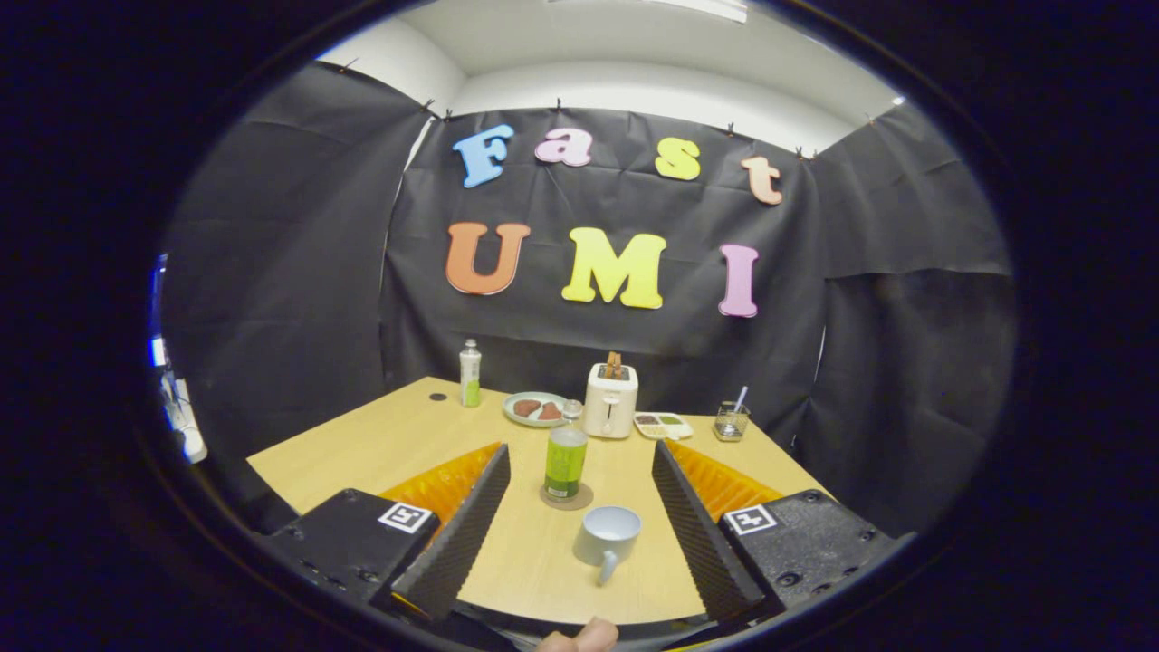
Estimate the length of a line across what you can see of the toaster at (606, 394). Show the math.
Real size ≈ 12.2 cm
Endpoints: (586, 392), (636, 399)
Size in pixels = √((636 - 586)² + (399 - 392)²) = 50 px
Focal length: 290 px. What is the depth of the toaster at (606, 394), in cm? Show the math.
Depth = focal length × real size / size in pixels = 290 × 12.2 / 50 = 70.8 cm
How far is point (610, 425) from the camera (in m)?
0.669
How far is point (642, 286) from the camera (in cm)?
98.5
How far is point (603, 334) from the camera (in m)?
0.986
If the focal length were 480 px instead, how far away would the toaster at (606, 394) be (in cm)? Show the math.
Depth = focal length × real size / size in pixels = 480 × 12.2 / 50 = 117.1 cm
